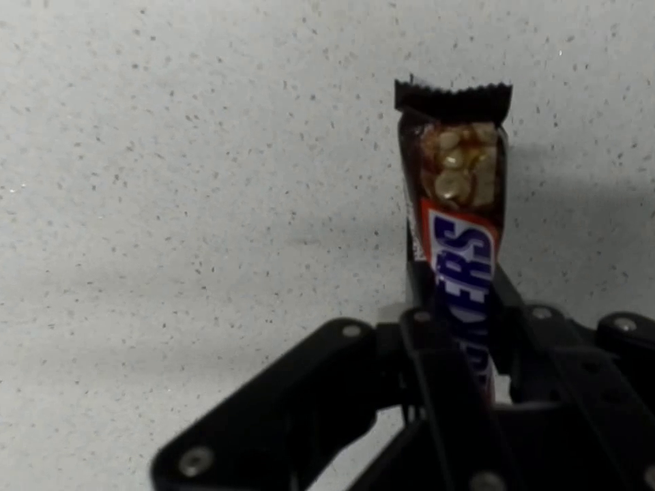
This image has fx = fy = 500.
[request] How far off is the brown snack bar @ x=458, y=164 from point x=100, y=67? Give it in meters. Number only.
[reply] 0.197
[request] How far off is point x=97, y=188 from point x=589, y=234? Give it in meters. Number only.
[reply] 0.263
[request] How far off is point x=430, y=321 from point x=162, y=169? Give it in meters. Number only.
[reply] 0.190
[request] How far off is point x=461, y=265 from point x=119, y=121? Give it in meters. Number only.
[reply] 0.196
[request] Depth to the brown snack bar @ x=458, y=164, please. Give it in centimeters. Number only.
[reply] 13.6
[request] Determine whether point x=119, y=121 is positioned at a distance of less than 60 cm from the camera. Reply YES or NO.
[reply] YES
